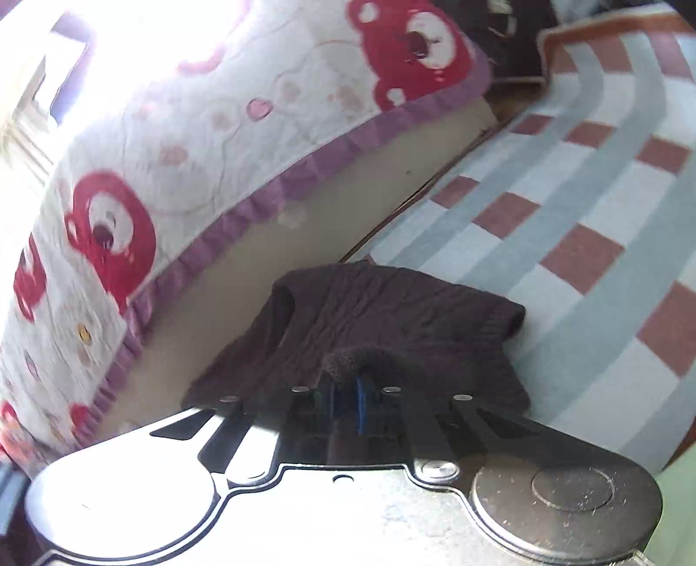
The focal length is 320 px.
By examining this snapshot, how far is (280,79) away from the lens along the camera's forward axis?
1.310ft

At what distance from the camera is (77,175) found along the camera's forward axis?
407mm

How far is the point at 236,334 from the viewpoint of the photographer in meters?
0.601

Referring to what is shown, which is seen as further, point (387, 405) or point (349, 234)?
point (349, 234)

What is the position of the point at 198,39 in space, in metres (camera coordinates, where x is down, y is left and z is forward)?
(-0.400, 0.224, 0.351)

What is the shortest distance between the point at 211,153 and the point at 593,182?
1.701 feet

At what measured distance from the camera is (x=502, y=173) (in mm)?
403

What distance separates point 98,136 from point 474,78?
655 mm

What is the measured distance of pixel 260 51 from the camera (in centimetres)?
37.4

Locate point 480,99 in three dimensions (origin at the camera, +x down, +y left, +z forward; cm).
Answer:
(-35.8, -25.4, 47.4)

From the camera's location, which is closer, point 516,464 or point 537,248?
point 516,464

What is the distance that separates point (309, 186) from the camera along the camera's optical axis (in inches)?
18.34

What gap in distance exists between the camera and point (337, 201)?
0.522 metres

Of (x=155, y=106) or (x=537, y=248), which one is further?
(x=155, y=106)

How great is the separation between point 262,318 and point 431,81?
1.615 ft

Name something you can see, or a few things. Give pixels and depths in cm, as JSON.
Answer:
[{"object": "white quilt", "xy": [183, 144], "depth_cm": 41.7}]

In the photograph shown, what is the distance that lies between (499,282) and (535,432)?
0.263 metres

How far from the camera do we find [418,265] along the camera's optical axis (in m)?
0.410
